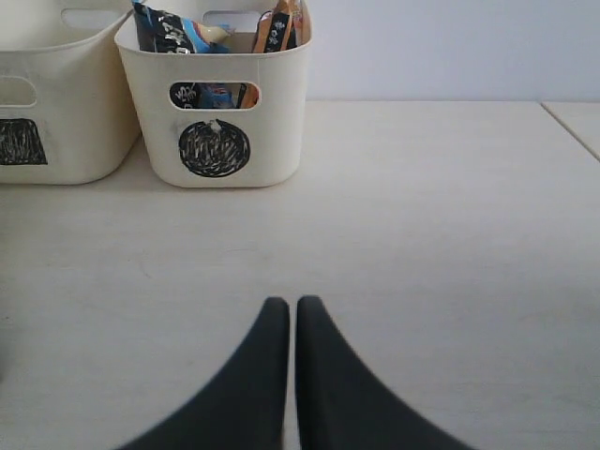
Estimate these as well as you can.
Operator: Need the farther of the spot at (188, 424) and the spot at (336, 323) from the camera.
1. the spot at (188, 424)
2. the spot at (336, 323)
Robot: 2
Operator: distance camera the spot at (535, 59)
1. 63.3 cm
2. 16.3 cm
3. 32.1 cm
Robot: 1
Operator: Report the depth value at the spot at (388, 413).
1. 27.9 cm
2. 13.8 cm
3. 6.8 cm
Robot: 3
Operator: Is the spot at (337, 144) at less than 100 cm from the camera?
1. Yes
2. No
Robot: 1
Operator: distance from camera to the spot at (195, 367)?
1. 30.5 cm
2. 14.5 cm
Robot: 1
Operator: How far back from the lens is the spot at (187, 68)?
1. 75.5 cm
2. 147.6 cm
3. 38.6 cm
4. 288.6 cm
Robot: 3
